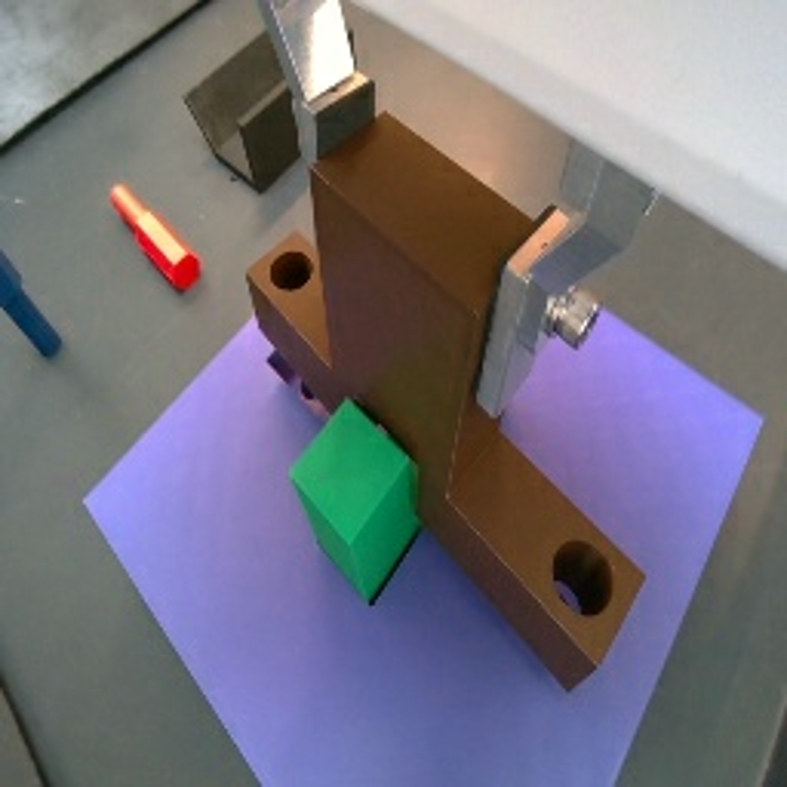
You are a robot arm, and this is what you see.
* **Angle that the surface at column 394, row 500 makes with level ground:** 90 deg
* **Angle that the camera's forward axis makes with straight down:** 33 deg
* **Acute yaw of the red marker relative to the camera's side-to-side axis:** 39 deg
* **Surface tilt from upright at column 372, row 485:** 90 deg
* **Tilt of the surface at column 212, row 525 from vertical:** 90 deg
